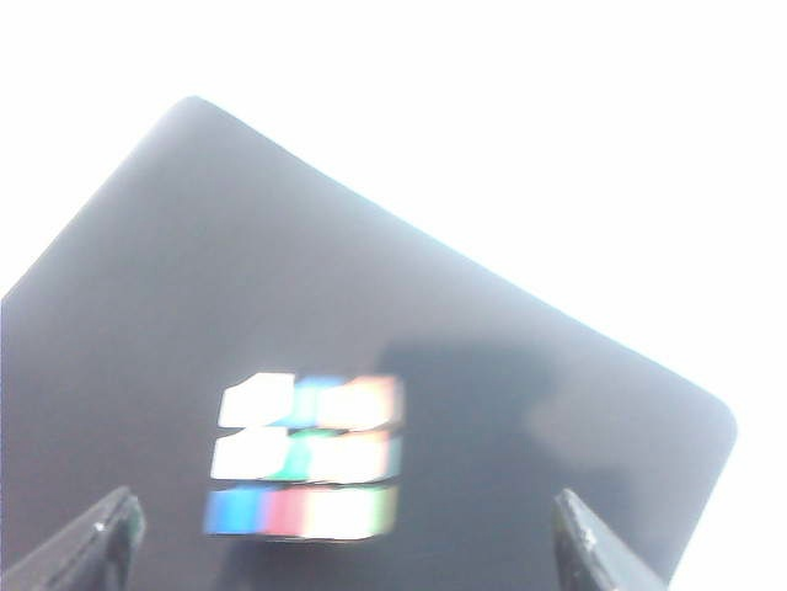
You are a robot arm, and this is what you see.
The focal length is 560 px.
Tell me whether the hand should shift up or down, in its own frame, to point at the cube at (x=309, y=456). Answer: Down.
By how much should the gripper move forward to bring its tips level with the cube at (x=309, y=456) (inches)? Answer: 3.4 in.
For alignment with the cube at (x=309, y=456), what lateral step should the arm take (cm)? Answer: Left by 2.8 cm.
